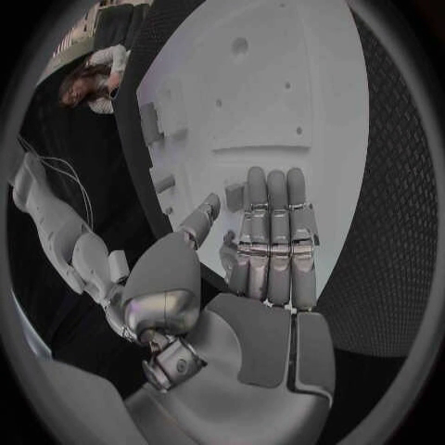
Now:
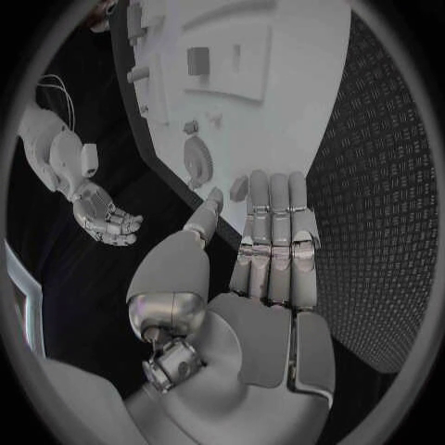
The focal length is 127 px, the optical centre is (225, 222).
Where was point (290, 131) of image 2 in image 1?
[322, 242]
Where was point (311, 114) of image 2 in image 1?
[337, 229]
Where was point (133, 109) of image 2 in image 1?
[147, 200]
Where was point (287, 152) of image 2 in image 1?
[319, 255]
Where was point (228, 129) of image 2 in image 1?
hidden
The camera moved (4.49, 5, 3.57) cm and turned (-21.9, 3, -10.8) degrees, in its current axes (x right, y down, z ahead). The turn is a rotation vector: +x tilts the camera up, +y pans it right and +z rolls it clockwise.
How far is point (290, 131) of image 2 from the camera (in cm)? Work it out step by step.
Same point in image 1: (322, 242)
Lens distortion: too large to triangulate
Depth by eye ≈ 8.5 cm
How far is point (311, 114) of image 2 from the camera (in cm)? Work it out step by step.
Same point in image 1: (337, 229)
Lens distortion: too large to triangulate
Depth by eye ≈ 6.6 cm
